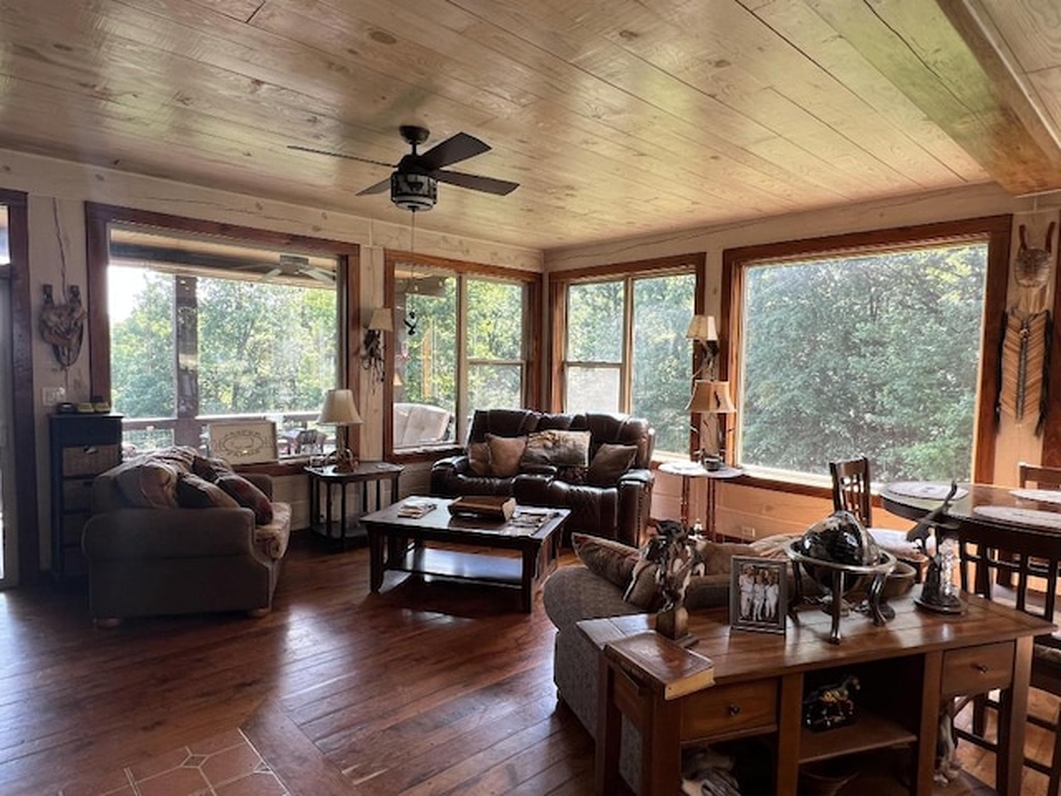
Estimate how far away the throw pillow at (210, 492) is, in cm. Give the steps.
Edge pixels: (178, 502), (238, 504)
True span ≈ 32.5 cm
Apparent span = √((238 − 178)² + (504 − 502)²) = 60 px
Focal length ≈ 620 px
Depth = focal length × true span ÷ apparent span = 620 × 32.5 ÷ 60 = 335.8 cm
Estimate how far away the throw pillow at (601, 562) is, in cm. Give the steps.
Edge pixels: (571, 536), (639, 558)
True span ≈ 26.8 cm
Apparent span = √((639 − 571)² + (558 − 536)²) = 71 px
Depth = focal length × true span ÷ apparent span = 620 × 26.8 ÷ 71 = 234.0 cm
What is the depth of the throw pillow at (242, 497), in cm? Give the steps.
Edge pixels: (223, 473), (272, 521)
True span ≈ 38.8 cm
Apparent span = √((272 − 223)² + (521 − 473)²) = 69 px
Depth = focal length × true span ÷ apparent span = 620 × 38.8 ÷ 69 = 348.6 cm
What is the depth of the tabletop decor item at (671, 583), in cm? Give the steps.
Edge pixels: (671, 519), (658, 632)
True span ≈ 31.1 cm
Apparent span = √((671 − 658)² + (632 − 519)²) = 114 px
Depth = focal length × true span ÷ apparent span = 620 × 31.1 ÷ 114 = 169.1 cm
